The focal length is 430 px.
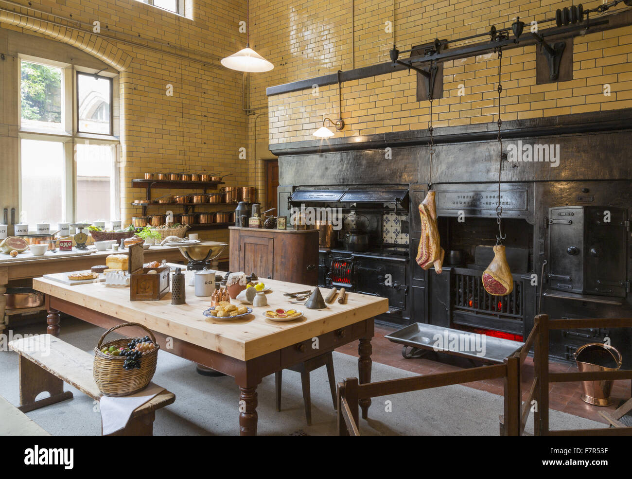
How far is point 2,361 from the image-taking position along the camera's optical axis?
14.5 ft

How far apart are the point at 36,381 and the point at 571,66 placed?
559cm

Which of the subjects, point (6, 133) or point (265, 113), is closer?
point (6, 133)

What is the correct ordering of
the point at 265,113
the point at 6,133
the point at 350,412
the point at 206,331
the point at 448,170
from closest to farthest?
the point at 350,412, the point at 206,331, the point at 448,170, the point at 6,133, the point at 265,113

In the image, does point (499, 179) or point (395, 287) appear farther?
point (395, 287)

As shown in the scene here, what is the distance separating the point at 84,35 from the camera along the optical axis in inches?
278

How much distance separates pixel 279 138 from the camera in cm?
688

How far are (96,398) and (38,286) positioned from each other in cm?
182

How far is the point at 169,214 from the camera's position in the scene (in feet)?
24.7

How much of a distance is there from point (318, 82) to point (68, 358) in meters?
4.89

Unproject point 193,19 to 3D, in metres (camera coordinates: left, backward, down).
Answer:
(2.45, -8.66, -4.40)

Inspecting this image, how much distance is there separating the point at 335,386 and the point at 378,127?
3.60m

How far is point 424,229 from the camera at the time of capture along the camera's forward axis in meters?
4.50

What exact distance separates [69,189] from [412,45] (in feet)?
20.2

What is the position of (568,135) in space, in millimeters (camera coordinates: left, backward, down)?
(-2504, -4297, -1027)

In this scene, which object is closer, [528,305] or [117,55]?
[528,305]

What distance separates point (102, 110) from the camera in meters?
7.72

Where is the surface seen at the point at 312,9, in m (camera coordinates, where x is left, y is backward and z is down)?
(0.07, -8.31, -4.40)

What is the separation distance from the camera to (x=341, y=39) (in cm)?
788

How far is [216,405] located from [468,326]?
10.2 feet

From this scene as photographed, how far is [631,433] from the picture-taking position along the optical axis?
202 centimetres

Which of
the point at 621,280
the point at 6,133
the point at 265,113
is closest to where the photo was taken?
the point at 621,280
